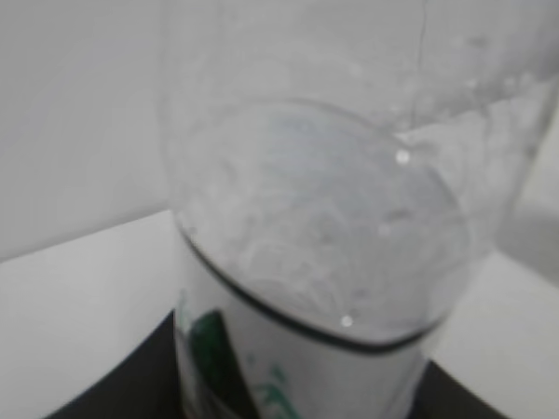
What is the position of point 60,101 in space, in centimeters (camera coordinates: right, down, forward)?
(-13.5, -6.7, 27.9)

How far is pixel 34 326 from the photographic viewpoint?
10.04 inches

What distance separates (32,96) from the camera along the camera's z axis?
270mm

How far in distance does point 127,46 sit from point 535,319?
0.28 m

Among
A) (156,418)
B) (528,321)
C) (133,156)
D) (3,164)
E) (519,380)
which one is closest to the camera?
(156,418)

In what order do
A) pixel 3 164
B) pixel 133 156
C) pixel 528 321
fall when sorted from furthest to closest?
pixel 133 156 > pixel 3 164 > pixel 528 321

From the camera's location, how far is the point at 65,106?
0.28 m

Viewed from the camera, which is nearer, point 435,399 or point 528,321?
point 435,399

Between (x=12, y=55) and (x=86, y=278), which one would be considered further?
(x=86, y=278)

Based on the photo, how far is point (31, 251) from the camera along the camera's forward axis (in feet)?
1.04

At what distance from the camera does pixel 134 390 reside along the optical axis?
0.08m

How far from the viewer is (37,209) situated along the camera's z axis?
305 mm

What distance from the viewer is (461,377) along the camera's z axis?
22.1 centimetres

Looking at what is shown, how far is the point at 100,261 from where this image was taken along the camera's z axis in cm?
30.1

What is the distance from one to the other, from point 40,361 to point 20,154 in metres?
0.13

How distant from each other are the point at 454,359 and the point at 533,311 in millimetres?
61

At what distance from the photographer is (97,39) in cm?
27.4

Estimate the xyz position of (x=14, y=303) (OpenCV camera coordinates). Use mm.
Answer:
(-156, 55, 271)

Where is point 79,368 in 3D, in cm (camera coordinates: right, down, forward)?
(-9.9, 7.9, 23.1)

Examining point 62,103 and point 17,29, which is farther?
point 62,103

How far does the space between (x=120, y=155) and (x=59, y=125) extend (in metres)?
0.04

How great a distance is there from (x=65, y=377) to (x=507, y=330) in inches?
8.81
